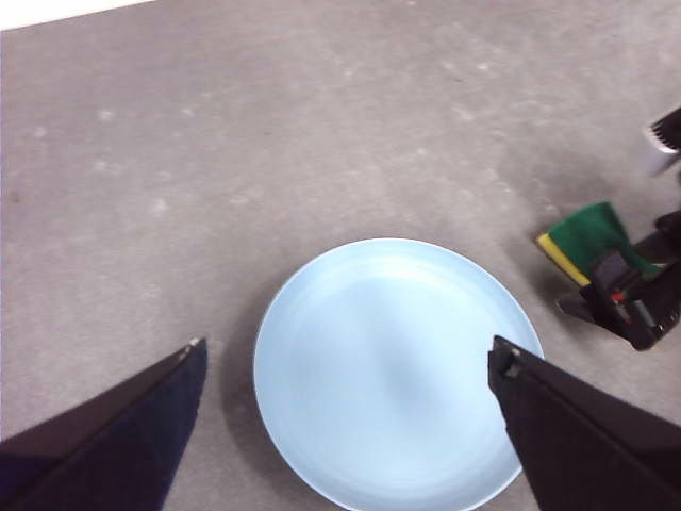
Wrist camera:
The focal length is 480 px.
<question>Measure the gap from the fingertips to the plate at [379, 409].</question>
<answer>217 mm</answer>
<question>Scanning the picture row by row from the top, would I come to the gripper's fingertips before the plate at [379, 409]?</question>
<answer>yes</answer>
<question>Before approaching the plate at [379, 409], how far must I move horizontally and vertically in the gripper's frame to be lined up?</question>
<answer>21 mm to the right, 144 mm down</answer>
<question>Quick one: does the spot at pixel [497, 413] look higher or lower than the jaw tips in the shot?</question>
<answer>lower</answer>
